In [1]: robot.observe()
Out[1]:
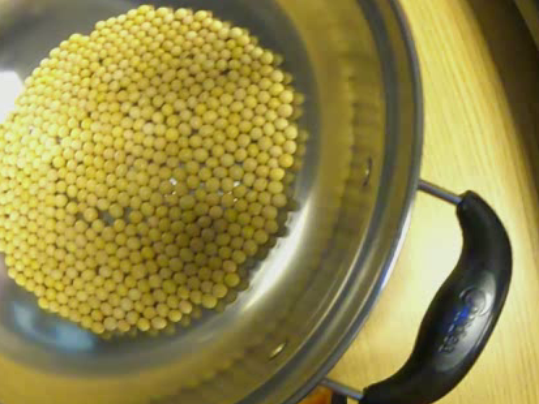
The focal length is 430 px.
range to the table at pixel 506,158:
0.187 m
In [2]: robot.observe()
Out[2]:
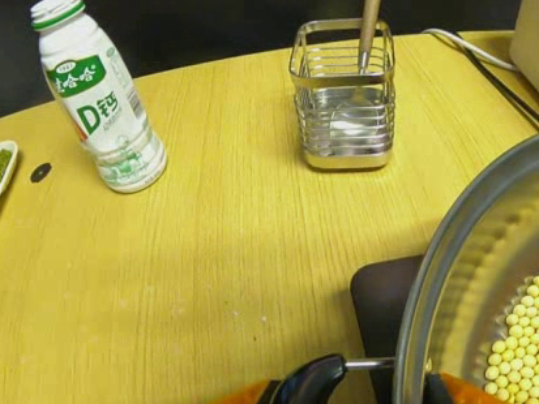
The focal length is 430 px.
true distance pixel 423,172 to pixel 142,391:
0.283 m
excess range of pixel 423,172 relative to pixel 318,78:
0.044 m
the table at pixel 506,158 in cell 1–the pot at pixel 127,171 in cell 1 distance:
0.190 m
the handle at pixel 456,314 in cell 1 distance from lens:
0.104 m
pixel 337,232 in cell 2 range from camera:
0.300 m
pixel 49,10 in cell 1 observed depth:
0.200 m
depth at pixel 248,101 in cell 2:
0.448 m
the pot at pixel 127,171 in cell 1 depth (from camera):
0.197 m
